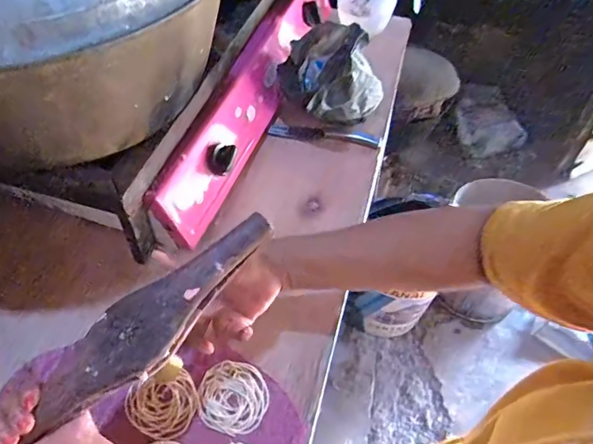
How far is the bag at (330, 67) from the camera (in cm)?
74.2
